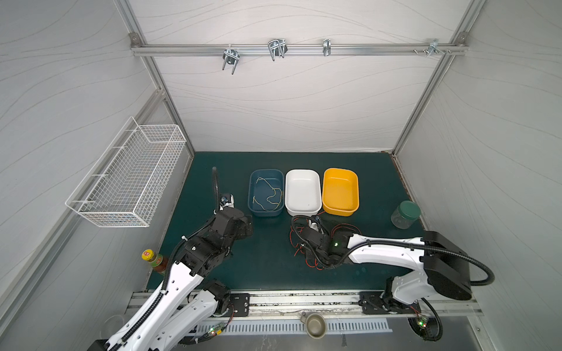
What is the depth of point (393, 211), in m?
0.95
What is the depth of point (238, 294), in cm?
76.4
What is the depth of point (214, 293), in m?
0.64
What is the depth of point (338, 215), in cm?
97.2
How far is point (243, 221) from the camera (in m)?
0.56
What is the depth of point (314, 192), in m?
1.06
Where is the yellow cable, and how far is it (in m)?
(274, 189), 1.067 m
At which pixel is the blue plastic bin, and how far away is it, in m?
(265, 190), 1.066 m
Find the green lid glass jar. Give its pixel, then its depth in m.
(402, 217), 0.881 m
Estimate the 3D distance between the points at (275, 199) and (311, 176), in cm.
21.5
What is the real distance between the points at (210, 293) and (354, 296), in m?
0.51
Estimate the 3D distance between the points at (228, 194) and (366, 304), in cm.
61.2
